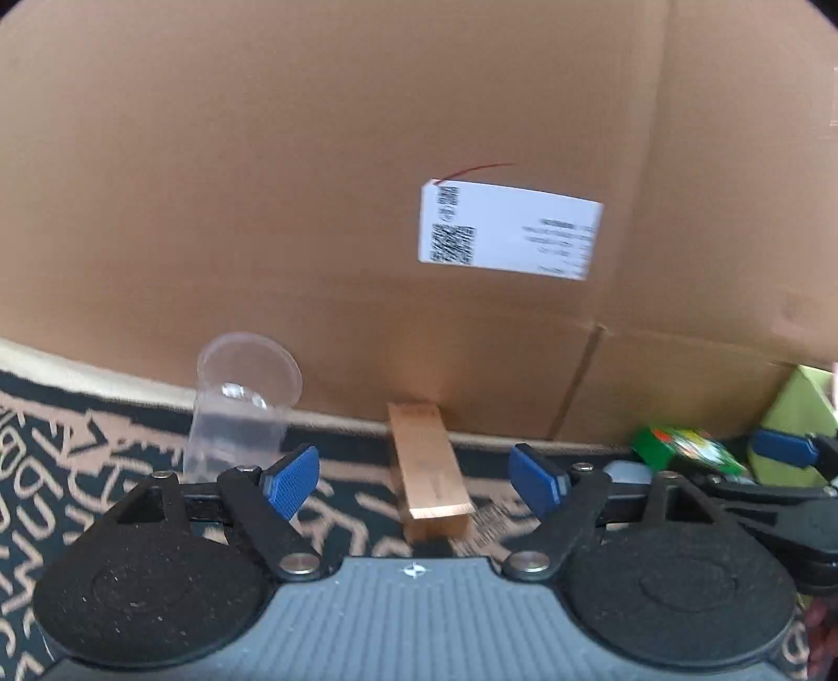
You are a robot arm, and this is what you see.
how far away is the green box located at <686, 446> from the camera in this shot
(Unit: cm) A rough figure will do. 21 cm
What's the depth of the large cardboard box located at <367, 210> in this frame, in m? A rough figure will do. 0.17 m
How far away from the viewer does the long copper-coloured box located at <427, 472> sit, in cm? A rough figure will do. 19 cm
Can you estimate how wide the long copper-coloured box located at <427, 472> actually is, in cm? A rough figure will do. 3 cm
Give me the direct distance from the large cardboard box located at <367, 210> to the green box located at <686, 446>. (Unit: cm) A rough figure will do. 24 cm
